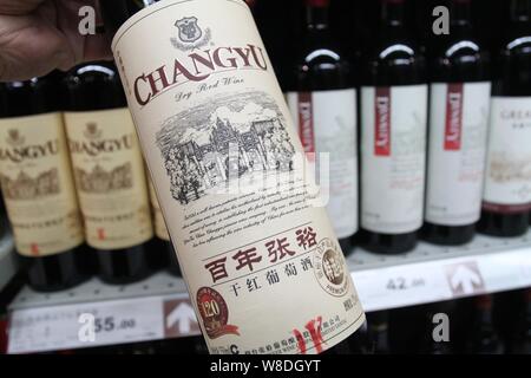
Report the depth value at the bottle label near (x=393, y=157). (in centimetres)
68.0 cm
Report the depth value at the price tag near (x=85, y=325). (in centimetres)
63.1 cm
Report the depth value at the wine bottle near (x=109, y=171). (in centimetres)
64.2 cm
